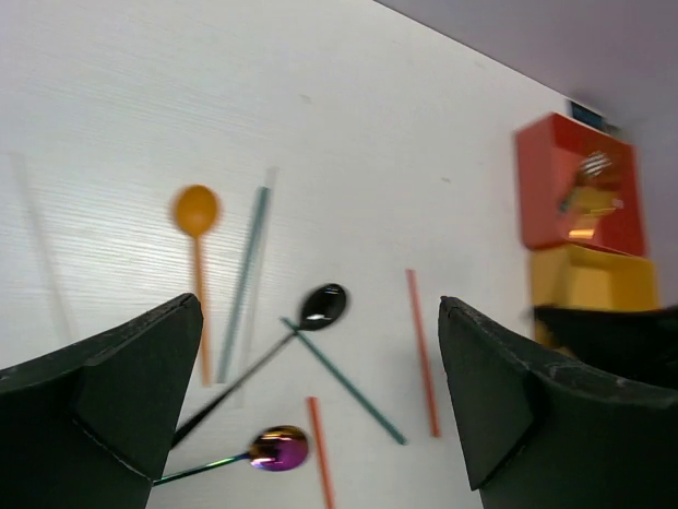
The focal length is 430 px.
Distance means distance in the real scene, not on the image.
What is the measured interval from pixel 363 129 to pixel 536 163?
0.856 feet

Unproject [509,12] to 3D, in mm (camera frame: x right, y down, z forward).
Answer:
(224, -318, 563)

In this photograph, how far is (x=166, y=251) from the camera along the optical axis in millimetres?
373

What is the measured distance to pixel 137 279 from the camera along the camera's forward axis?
0.359 m

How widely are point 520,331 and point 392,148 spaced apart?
29.5 centimetres

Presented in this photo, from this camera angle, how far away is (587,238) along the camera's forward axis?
2.218 feet

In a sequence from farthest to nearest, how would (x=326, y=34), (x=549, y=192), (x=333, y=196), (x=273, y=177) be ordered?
(x=549, y=192), (x=326, y=34), (x=333, y=196), (x=273, y=177)

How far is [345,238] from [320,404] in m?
0.172

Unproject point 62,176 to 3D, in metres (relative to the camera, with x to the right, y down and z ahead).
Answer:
(-0.226, -0.064, 0.345)

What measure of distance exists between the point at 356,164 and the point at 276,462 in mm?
316

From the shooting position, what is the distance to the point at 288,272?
42.6 centimetres

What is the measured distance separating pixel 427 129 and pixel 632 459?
1.758 feet

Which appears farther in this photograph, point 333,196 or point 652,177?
point 652,177

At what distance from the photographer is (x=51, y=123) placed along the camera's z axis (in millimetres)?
347

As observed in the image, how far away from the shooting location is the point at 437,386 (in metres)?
0.489

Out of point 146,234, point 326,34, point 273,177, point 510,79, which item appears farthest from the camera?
point 510,79

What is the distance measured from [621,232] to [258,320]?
0.589 metres

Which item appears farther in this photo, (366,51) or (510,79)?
(510,79)

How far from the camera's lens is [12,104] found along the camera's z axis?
33.6 cm

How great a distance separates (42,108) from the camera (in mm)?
345

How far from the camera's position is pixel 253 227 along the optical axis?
41.6 cm

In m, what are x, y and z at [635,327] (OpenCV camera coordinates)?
(0.205, 0.050, 0.295)

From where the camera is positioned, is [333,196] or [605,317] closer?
[605,317]
